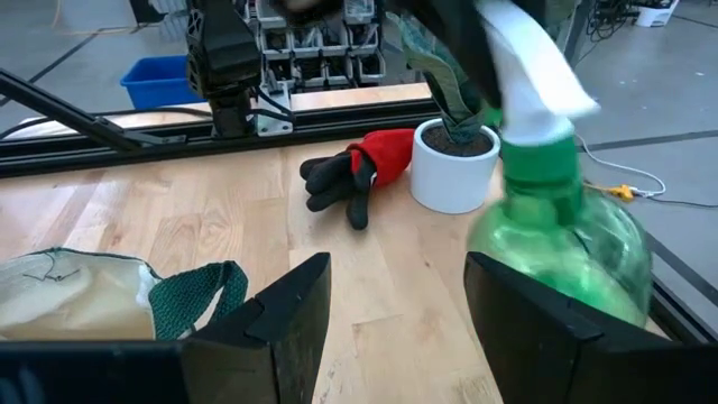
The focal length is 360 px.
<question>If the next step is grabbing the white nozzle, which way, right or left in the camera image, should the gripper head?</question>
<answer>Right</answer>
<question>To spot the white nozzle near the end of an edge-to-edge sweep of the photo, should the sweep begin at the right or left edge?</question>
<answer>Left</answer>
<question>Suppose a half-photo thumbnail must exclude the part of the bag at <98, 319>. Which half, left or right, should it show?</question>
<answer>Right</answer>
